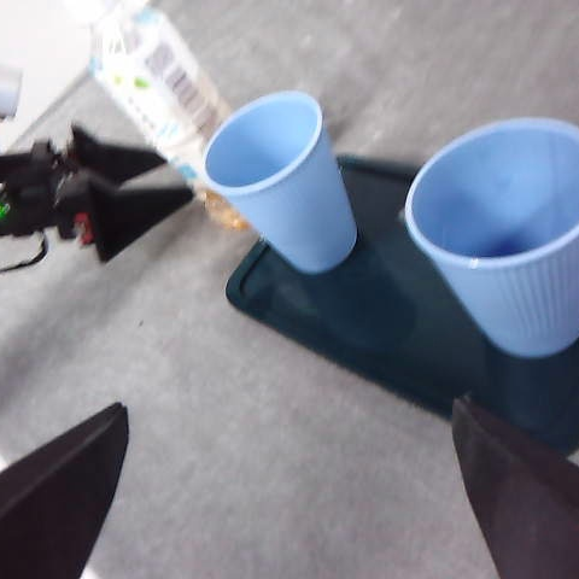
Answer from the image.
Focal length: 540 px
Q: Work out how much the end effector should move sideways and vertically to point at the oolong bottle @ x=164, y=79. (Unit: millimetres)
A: 84 millimetres to the left; 70 millimetres up.
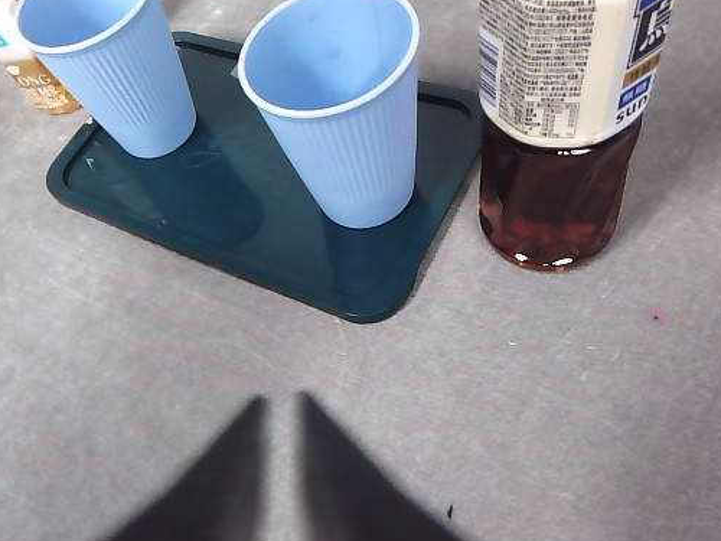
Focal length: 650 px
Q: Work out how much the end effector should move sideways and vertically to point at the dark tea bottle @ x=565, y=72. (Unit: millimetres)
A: 90 millimetres to the right; 52 millimetres up.
